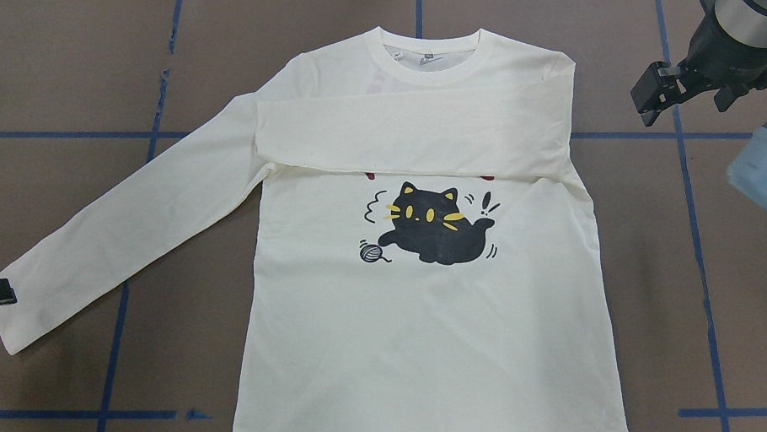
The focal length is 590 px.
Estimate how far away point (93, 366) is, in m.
0.770
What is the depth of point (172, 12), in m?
0.975
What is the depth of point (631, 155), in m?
0.894
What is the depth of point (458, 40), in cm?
95.5
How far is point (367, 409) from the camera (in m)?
0.757
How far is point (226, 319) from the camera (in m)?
0.797
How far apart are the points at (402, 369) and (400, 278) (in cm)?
12.1
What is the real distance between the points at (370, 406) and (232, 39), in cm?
61.3
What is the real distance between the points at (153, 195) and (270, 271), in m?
0.212
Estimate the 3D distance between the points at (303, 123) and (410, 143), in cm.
16.6
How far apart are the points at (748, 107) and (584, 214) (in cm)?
33.1
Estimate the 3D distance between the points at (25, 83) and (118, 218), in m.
0.291
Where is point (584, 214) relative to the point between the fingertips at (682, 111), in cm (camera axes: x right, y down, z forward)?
-7.5, 12.4, 15.8
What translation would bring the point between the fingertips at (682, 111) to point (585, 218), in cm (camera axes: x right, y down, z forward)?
-7.4, 12.8, 15.6
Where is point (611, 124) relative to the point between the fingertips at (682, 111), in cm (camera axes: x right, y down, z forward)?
-1.9, -1.5, 21.4
